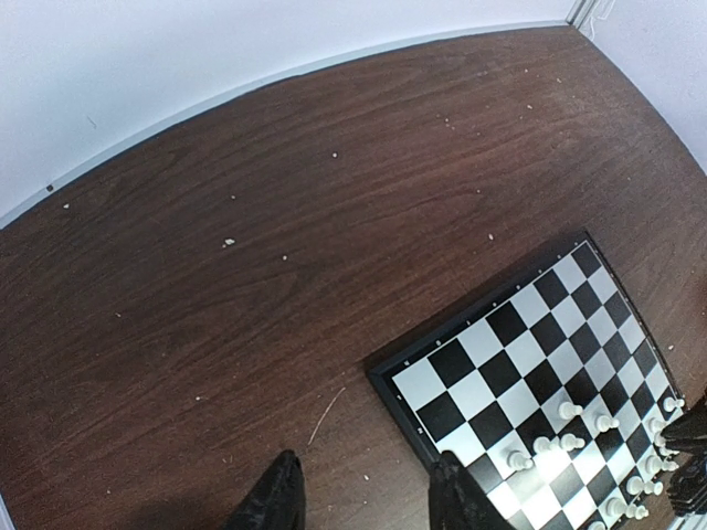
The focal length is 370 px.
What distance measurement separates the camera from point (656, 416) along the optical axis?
0.291 meters

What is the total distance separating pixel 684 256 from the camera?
1.266 feet

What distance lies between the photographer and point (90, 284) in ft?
0.972

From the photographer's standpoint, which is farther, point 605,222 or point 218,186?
point 605,222

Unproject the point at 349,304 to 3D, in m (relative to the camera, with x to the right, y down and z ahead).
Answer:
(-0.012, 0.024, 0.318)

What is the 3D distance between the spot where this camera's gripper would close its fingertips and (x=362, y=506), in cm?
21.5

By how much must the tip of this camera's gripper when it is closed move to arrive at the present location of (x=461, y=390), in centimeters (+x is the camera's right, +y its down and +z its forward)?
(7.8, 4.0, 19.3)

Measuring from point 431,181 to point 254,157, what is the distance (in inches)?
7.23

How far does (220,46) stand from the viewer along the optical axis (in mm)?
334

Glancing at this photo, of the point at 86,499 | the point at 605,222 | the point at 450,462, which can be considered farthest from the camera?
the point at 605,222

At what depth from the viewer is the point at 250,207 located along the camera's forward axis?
1.114ft

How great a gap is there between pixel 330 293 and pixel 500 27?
53.6 centimetres

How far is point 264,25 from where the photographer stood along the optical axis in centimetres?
34.2

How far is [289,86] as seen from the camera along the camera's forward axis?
398 mm

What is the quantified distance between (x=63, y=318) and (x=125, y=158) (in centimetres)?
18.7

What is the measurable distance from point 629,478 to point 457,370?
0.225 meters

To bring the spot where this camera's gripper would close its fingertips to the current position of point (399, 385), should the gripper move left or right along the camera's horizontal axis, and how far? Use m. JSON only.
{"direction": "right", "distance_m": 0.027}

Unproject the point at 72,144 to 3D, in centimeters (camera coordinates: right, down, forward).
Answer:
(-33.1, -15.0, 31.6)

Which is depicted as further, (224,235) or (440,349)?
(224,235)

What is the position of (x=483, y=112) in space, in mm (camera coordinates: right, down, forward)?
(148, -203, 415)

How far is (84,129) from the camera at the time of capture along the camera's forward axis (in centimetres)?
31.4

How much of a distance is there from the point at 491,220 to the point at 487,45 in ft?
1.049

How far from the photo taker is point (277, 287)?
1.038 ft

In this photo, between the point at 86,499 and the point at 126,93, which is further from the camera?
the point at 126,93

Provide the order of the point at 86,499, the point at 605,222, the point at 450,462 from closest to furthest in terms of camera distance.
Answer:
the point at 450,462, the point at 86,499, the point at 605,222

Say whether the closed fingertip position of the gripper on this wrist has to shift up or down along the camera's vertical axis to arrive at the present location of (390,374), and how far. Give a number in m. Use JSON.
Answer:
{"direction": "down", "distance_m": 0.025}

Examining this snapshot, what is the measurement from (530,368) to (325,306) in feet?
0.617
